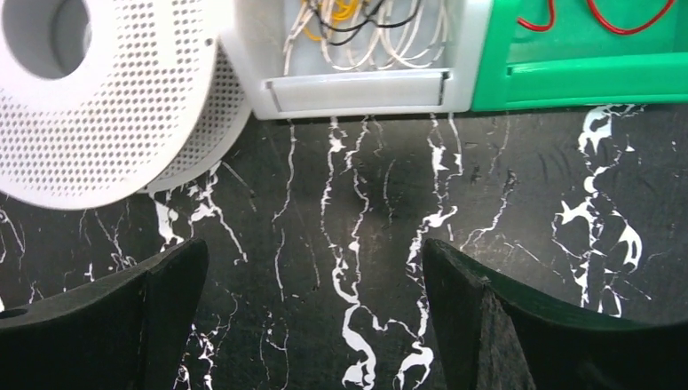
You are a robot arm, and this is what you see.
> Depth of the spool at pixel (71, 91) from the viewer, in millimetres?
202 mm
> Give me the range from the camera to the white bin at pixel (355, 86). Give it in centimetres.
20.2 cm
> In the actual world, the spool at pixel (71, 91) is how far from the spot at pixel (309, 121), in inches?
5.3 in
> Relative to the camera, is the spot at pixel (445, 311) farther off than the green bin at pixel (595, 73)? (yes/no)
no
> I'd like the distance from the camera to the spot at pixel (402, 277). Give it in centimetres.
26.1 cm
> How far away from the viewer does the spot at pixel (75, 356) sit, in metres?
0.070 m
